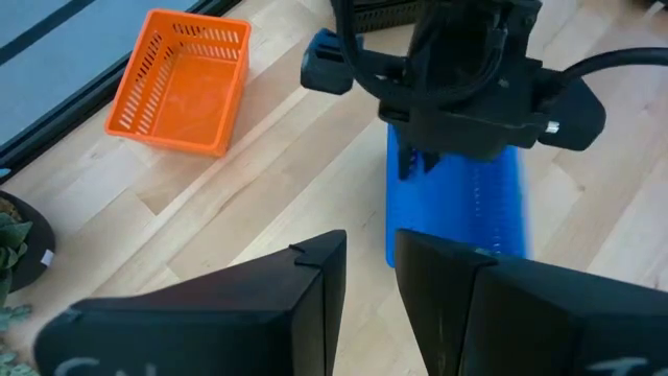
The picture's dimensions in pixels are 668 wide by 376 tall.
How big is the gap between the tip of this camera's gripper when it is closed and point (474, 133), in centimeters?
9.8

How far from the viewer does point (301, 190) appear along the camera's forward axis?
376 millimetres

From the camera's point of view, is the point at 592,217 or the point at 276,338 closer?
the point at 276,338

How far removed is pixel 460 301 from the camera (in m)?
0.062

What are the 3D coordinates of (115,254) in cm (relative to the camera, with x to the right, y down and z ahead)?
(-22.8, 6.5, 34.4)

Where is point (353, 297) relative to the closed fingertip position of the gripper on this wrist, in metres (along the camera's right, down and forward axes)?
(0.007, 0.089, 0.236)

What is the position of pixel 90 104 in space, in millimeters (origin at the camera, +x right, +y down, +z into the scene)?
(-283, -99, 383)

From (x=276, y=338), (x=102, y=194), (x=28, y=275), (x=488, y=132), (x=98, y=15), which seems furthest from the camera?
(x=98, y=15)

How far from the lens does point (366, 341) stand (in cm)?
33.3

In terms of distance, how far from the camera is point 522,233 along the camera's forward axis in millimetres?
315

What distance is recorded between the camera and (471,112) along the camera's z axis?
16.1 cm

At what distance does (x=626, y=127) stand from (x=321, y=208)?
0.400 meters

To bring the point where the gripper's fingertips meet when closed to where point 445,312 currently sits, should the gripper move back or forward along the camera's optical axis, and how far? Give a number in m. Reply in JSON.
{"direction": "back", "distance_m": 0.044}

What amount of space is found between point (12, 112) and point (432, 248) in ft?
6.038

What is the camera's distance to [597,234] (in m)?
0.380

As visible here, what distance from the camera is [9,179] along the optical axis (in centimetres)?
36.0

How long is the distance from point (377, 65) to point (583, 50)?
0.405 metres

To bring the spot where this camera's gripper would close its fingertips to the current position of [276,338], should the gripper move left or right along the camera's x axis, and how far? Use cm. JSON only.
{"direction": "left", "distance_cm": 1.7}

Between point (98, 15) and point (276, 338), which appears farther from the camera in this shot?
point (98, 15)

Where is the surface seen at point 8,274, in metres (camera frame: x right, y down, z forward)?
(-0.269, 0.068, 0.275)

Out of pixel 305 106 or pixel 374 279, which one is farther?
pixel 305 106

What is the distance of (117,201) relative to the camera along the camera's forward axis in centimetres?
36.1

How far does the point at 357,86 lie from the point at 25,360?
1.443ft

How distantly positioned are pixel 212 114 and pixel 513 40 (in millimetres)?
325

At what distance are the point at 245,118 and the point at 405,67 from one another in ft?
0.793

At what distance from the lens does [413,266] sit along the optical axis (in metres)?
0.081

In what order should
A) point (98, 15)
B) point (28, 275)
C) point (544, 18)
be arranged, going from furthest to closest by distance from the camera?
point (98, 15) → point (544, 18) → point (28, 275)
